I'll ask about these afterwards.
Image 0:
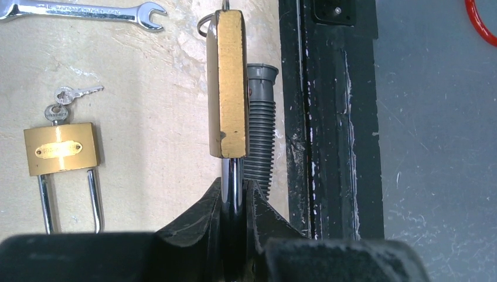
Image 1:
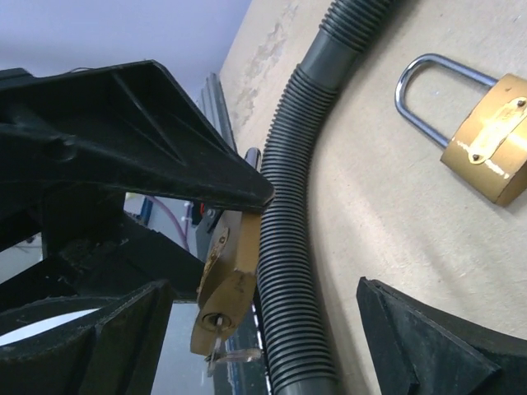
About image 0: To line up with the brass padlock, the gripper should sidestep left.
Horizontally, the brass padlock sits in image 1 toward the right.
